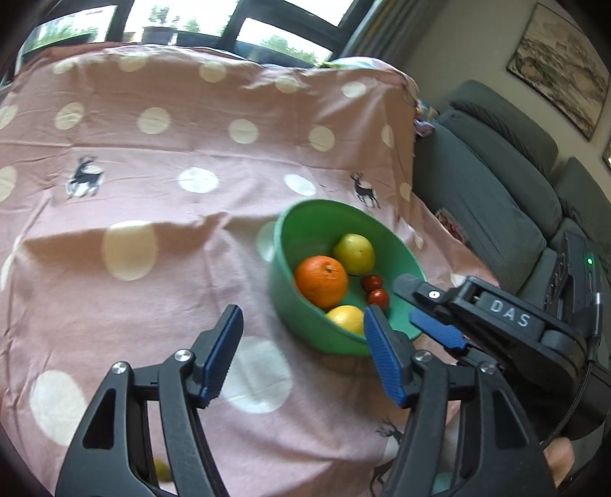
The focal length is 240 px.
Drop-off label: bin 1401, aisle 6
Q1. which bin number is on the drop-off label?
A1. The label says bin 1401.

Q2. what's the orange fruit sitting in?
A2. In the green bowl.

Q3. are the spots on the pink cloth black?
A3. No, the spots on the cloth are pale cream.

Q4. What's the z-distance of the pink cloth seen at (152,229) from the camera in cm? Leave out the unit.
A4. 20.7

Q5. Tell me the distance from the viewpoint to the bowl seen at (316,206). Measure in cm. Leave out the unit.
A5. 28.4

Q6. The spot at pixel (363,358) is how far from the camera in cm? Leave out the unit.
A6. 23.4

Q7. Give the 3D distance separating the grey sofa seen at (496,183) and the pink cloth seen at (152,229). Measure in cm. Leave out the unit.
A7. 91.7

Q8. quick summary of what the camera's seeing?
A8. A gripper with blue-padded jaws is over a pink spotted cloth holding a green bowl of fruit, with a grey sofa and a window in the background.

